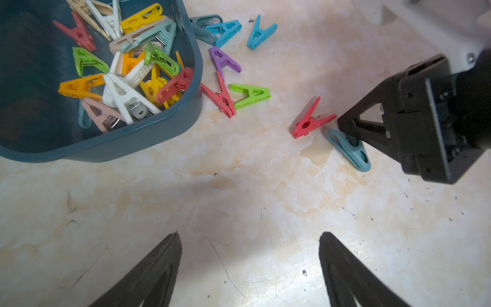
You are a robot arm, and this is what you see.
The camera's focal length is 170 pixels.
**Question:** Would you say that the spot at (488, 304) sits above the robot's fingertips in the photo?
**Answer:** No.

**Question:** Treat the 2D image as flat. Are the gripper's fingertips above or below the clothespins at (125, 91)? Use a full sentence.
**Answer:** The gripper's fingertips appear below the clothespins at (125, 91) in the 2D image.

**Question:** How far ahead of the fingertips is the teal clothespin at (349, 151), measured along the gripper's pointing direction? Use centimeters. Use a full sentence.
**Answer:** For the fingertips to be even with the teal clothespin at (349, 151), the arm must advance 10.5 cm.

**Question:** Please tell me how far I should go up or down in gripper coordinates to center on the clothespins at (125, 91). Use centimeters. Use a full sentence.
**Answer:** The gripper's vertical error to the clothespins at (125, 91), expressed in its own frame, is 6.0 cm up.

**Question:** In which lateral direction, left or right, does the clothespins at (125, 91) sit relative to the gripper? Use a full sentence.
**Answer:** To reach the clothespins at (125, 91), the hand has to go left.

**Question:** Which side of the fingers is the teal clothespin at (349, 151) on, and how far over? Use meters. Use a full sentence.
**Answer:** The horizontal offset in the image from the tool tip to the teal clothespin at (349, 151) is 0.114 m right.

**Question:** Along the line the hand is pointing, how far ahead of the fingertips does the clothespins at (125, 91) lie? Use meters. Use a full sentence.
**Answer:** The forward offset of the clothespins at (125, 91) from the gripper's fingertips along the tool axis is 0.102 m.

